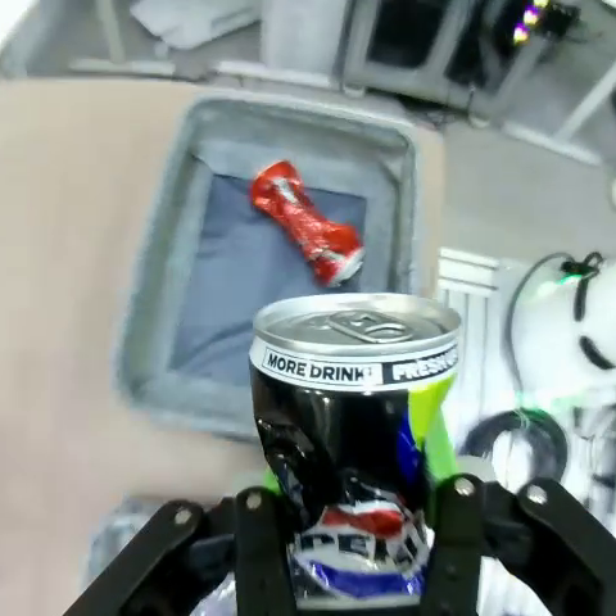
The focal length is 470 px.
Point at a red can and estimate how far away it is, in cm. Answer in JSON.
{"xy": [307, 225], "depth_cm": 41.3}
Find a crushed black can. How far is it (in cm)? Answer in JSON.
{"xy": [358, 424], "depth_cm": 9.7}
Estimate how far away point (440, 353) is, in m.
0.102
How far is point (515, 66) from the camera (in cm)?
123.7
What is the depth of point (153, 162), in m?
0.472
